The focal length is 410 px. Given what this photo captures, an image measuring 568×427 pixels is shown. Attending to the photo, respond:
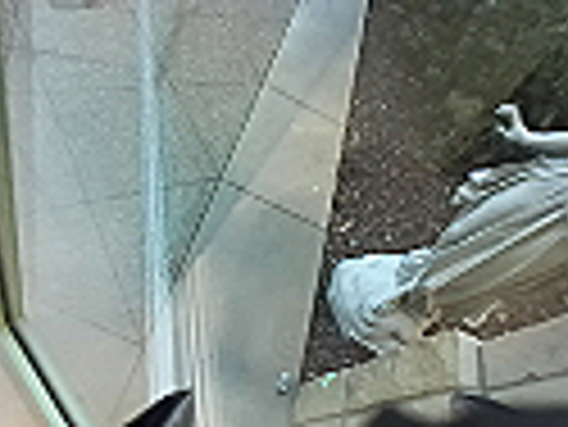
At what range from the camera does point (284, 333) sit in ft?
4.477

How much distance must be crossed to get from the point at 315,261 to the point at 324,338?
11.95 inches

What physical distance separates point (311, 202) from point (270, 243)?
0.278 m

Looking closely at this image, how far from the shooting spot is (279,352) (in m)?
1.322

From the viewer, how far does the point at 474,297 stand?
0.934m

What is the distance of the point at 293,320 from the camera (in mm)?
1412

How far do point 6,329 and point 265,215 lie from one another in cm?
83.4

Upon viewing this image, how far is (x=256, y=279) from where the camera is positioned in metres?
1.393

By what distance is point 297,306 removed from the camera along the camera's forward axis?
4.757 feet

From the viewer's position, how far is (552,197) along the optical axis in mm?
869

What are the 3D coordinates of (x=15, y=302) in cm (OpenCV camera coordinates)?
(-62.8, 20.8, 94.0)

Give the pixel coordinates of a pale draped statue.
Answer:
(529, 215)

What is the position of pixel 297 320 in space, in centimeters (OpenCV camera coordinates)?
(4.6, 37.0, 142.0)

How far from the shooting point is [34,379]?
3.387ft
